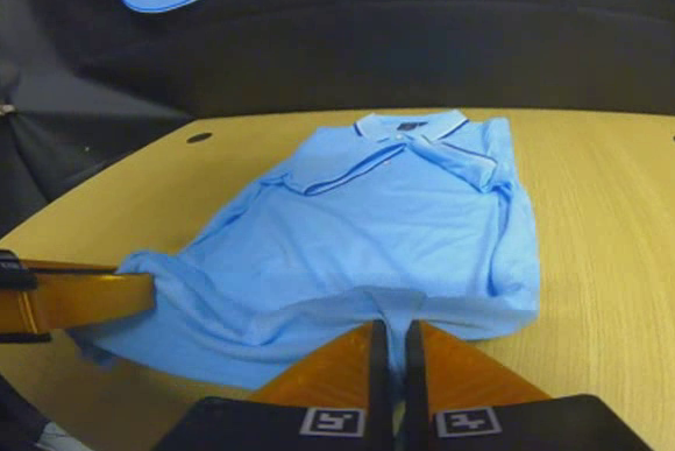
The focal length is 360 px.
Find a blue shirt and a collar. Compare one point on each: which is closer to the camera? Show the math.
Blue shirt: at (377, 230), depth ≈ 31.5 cm
Collar: at (383, 127), depth ≈ 55.2 cm
Depths: 31.5 < 55.2
Closer to the camera: blue shirt
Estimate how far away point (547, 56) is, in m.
0.506
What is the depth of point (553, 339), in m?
0.195
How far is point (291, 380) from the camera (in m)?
0.092
